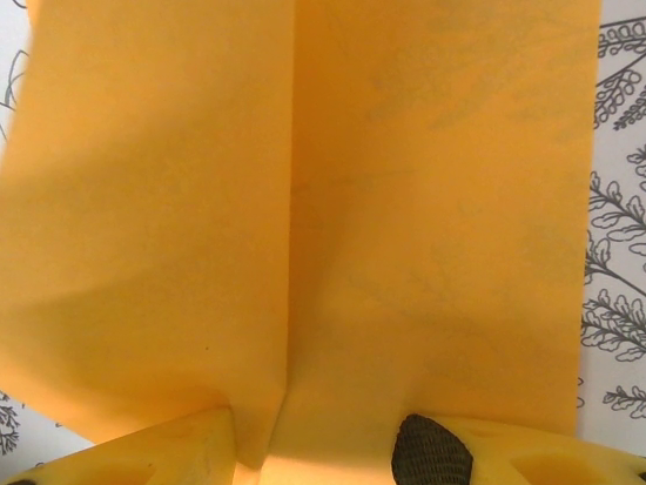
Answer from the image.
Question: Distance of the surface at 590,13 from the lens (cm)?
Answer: Approx. 6.7 cm

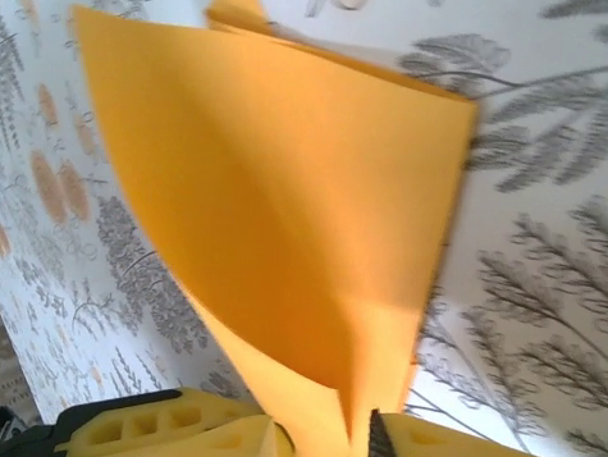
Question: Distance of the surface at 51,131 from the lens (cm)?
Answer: Approx. 23.5 cm

